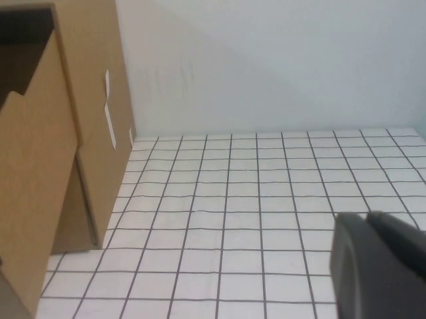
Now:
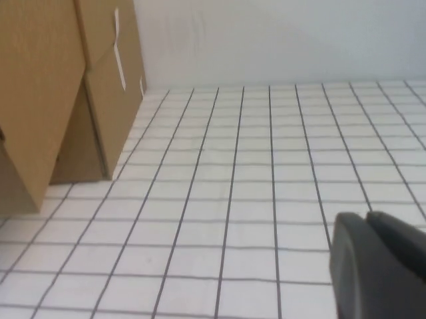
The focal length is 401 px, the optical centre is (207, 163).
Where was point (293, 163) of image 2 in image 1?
[282, 227]
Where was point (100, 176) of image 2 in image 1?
[91, 245]
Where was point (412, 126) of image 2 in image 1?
[396, 183]
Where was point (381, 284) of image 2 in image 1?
on the gripper
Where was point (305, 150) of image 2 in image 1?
[294, 211]
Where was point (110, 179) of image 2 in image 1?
[101, 248]
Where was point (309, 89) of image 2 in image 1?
[294, 137]
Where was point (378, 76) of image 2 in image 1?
[361, 125]
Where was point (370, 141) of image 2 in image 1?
[356, 201]
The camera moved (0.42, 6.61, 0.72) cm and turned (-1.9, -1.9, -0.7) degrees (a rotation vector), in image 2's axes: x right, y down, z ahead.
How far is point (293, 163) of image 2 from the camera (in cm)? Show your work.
Match in image 1: (282, 227)
Lens distortion: small
With the camera's turn undone = (282, 227) rotated by (1.9, 1.9, 0.7) degrees = (295, 215)
Parallax in y = 215 - 163 = 52 px
Pixels from centre = 215 - 163 = 52 px
Depth = (focal length * move down - pixels from centre * move ahead) / parallax = (401 * 6.61 - 52 * 0.72) / 52 = (2650.61 - 37.44) / 52 = 2613.17 / 52 = 50.3 cm
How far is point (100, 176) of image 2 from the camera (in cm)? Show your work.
Match in image 1: (91, 245)
Lens distortion: small
With the camera's turn undone = (91, 245) rotated by (1.9, 1.9, 0.7) degrees = (105, 229)
Parallax in y = 229 - 176 = 53 px
Pixels from centre = 229 - 163 = 66 px
Depth = (focal length * move down - pixels from centre * move ahead) / parallax = (401 * 6.61 - 66 * 0.72) / 53 = (2650.61 - 47.52) / 53 = 2603.09 / 53 = 49.1 cm
